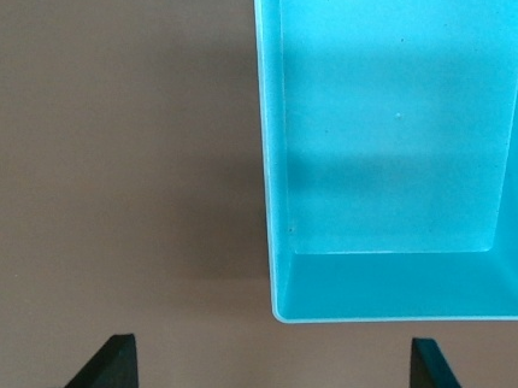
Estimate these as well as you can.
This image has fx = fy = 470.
Which way, and how far, should the hand shift sideways to be centered on the blue box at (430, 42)?
a) 4.9 inches to the right
b) 4.9 inches to the left
-> a
What up/down adjustment of the end effector, in its own frame, centers it on the blue box?
a) 6.0 inches up
b) 6.0 inches down
-> a
Would a 25 inches advance of the TCP along its approach vector fall short of the blue box?
a) Yes
b) No
-> b
